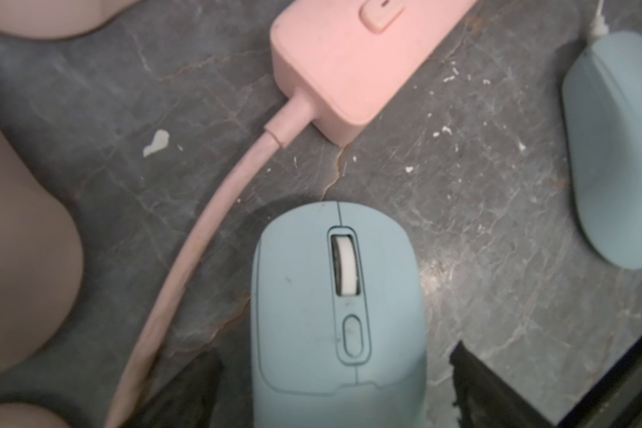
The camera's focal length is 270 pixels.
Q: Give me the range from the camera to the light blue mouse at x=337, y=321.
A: 0.077 m from the camera.
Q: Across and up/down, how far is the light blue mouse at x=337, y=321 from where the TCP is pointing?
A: Go 0.001 m right and 0.026 m up.
